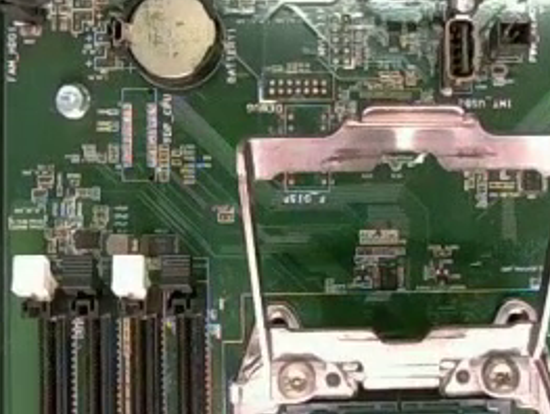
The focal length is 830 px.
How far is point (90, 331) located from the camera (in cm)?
19.4

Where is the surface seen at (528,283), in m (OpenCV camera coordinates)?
(0.059, 0.018, 0.187)

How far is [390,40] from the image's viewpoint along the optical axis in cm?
19.4

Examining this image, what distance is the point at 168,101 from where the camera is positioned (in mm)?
199

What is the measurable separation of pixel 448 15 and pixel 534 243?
0.186ft

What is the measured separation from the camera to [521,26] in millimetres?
182

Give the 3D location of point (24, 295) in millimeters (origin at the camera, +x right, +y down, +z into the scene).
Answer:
(-53, 19, 186)

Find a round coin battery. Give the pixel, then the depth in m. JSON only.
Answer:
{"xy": [172, 34], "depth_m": 0.194}

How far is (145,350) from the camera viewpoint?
19.3cm

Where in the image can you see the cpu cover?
[406,157]

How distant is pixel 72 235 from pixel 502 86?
0.106 meters

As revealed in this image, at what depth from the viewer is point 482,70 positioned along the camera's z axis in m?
0.191

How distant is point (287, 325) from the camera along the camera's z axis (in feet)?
0.631

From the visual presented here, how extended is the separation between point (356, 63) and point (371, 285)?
5.2 cm

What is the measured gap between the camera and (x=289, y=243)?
0.635ft

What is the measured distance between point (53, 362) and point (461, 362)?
9.2 centimetres
